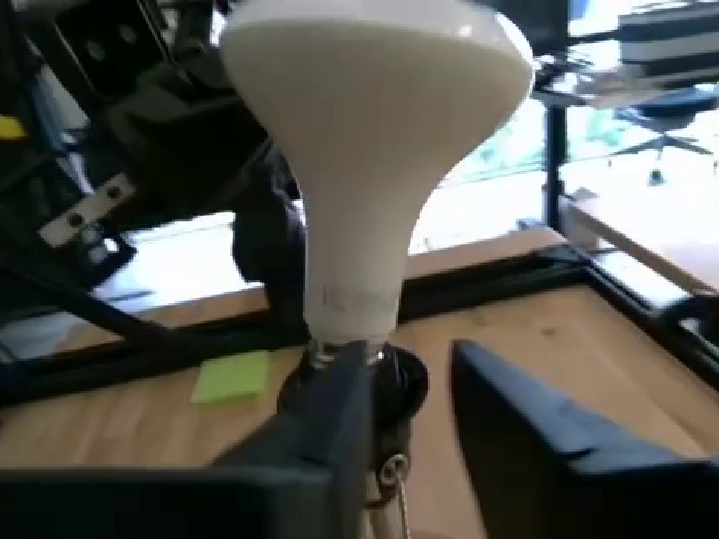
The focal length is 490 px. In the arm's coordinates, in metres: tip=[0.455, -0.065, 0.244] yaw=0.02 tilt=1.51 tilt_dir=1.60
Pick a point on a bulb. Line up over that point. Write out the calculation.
Bulb: pixel (380, 82)
Going straight down, the gripper lands: below the image
Error right in the image ≈ 0.000 m
Error up in the image ≈ 0.013 m
Image right, in the arm's axes = (cos(yaw), sin(yaw)) = (cos(0.02), sin(0.02)) = (1.000, 0.020)
Image up, in the arm's axes = (-sin(yaw), cos(yaw)) = (-0.020, 1.000)
Move = error right × image right + error up × image up = 0.000 × (1.000, 0.020) + 0.013 × (-0.020, 1.000) = (0.000, 0.013) m
Target = tip + move = (0.455, -0.065) + (0.000, 0.013) = (0.455, -0.052) m
Distance to move = √(0.000² + 0.013²) = 0.013 m
Lined up to begin with (within 0.02 m)? 0.013 < 0.02, so yes
